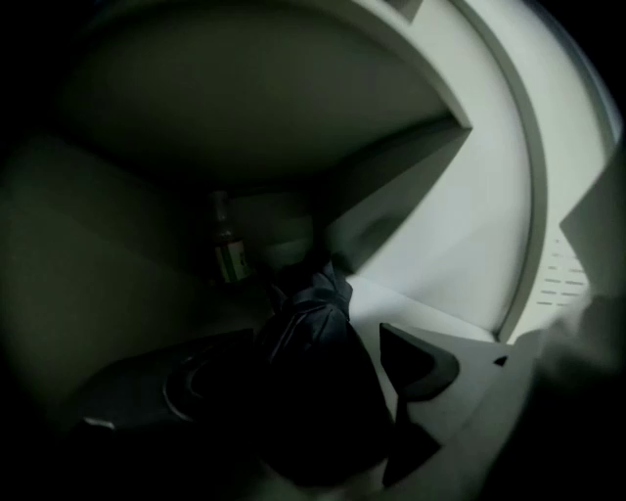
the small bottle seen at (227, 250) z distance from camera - 0.255 meters.
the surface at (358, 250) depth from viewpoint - 0.270 meters.
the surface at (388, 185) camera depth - 0.174 meters.
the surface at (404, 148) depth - 0.136 meters.
